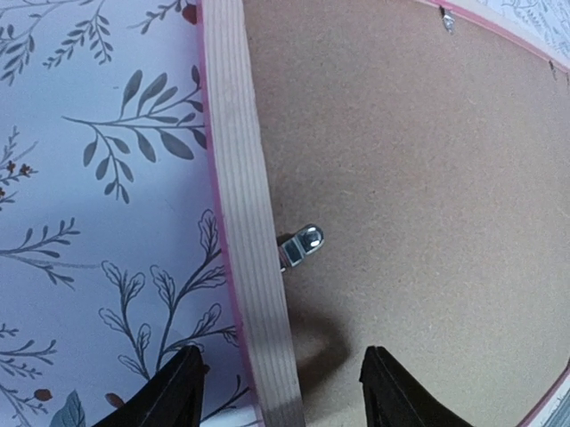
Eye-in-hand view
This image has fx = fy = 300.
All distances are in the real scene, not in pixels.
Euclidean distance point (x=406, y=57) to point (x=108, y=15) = 13.4 centimeters
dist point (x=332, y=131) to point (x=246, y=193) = 4.3 centimeters
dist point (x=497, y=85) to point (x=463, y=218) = 9.8 centimeters
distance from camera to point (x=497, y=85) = 14.8 centimeters
